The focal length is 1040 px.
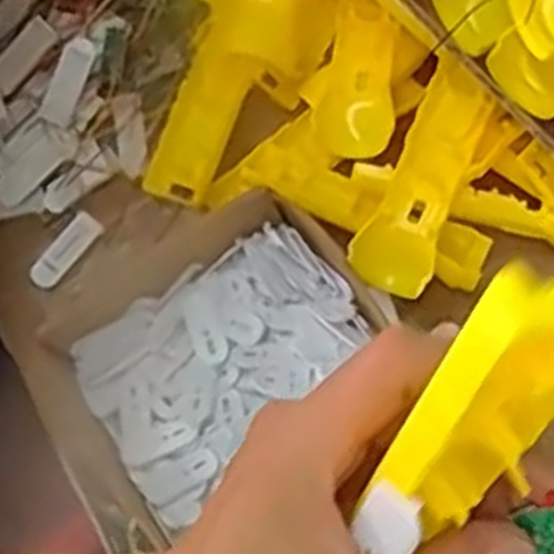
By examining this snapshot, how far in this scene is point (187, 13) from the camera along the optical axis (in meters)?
0.714

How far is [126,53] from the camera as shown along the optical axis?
2.336 ft

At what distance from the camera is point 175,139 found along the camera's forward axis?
68.5 centimetres

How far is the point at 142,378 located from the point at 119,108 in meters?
0.190

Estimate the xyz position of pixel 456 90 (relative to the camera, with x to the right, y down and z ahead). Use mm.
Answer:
(108, -111, 630)

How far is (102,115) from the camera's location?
0.714 meters

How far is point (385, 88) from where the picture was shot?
2.207ft

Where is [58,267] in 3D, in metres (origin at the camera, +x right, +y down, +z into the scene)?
(-0.144, -0.005, 0.704)

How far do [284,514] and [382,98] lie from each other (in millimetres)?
429

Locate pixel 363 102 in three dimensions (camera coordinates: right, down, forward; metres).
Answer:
(0.055, -0.108, 0.664)

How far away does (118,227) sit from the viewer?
2.351ft

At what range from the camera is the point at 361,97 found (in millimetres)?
666

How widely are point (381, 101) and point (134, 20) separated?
177 mm

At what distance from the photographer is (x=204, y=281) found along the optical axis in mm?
645

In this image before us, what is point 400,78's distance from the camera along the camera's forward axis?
68.6cm
